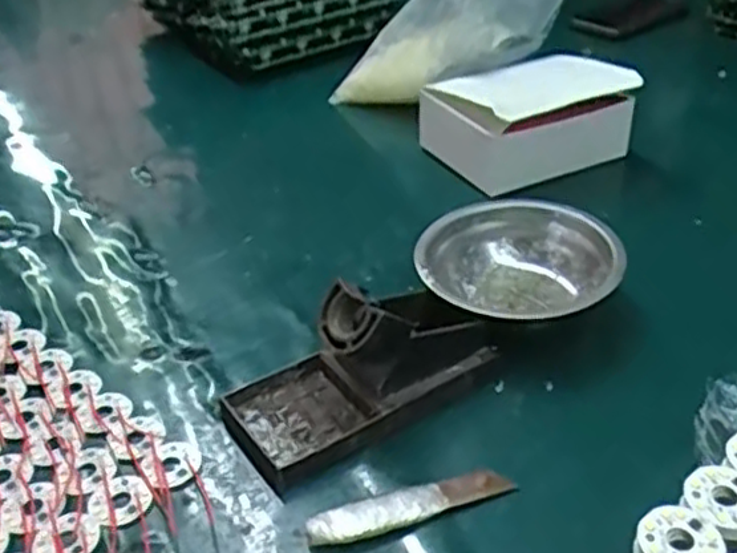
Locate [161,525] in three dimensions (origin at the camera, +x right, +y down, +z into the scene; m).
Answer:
(-0.102, 0.122, 0.420)

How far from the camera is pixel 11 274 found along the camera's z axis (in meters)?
0.600

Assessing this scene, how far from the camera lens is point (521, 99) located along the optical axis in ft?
2.088

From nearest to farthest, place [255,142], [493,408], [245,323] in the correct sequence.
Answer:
[493,408]
[245,323]
[255,142]

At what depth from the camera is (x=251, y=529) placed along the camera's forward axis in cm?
41.7

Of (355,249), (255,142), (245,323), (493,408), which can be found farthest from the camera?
(255,142)

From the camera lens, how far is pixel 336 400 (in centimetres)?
48.3

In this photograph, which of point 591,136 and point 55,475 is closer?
point 55,475

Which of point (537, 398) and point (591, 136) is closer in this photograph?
point (537, 398)

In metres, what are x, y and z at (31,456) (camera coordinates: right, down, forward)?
(-0.178, 0.095, 0.455)

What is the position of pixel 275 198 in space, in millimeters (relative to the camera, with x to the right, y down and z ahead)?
(-72, -61, 663)

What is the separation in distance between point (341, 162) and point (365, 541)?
39.4 centimetres

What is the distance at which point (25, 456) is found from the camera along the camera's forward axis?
1.494ft

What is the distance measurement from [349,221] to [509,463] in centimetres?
26.6

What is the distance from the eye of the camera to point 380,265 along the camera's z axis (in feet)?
2.000

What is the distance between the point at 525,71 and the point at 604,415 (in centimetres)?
34.7

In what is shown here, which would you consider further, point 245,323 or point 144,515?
point 245,323

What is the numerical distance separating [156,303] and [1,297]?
0.108 meters

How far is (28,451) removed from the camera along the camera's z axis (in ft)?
1.506

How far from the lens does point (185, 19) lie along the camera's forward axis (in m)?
0.961

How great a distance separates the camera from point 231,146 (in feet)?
2.553

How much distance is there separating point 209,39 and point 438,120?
367 millimetres

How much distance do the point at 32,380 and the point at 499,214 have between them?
31.4 cm
